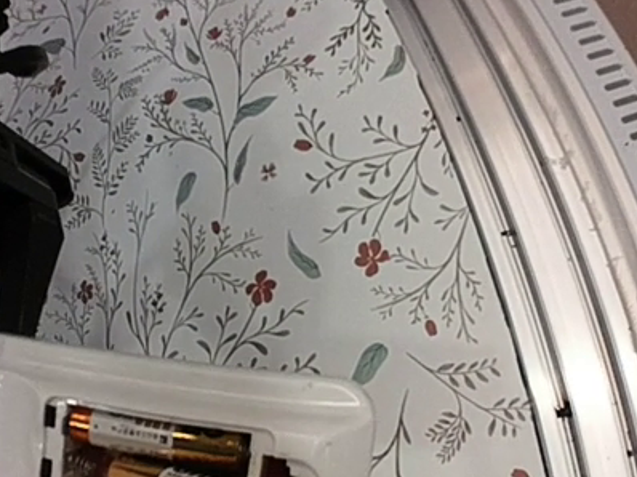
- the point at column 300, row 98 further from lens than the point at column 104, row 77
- no
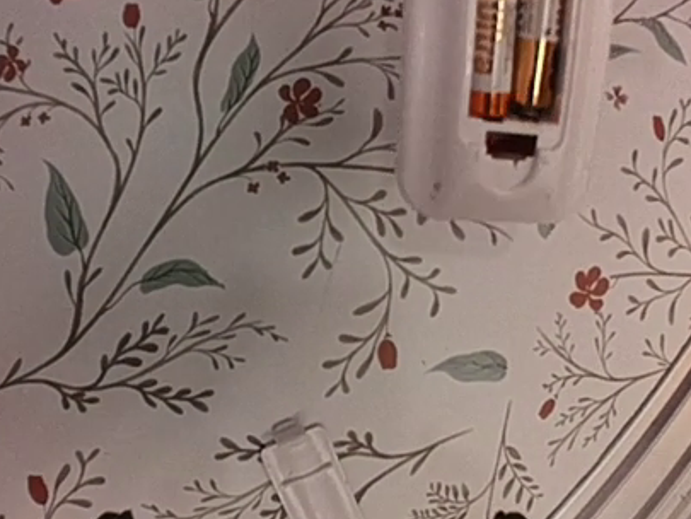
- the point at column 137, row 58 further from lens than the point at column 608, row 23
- yes
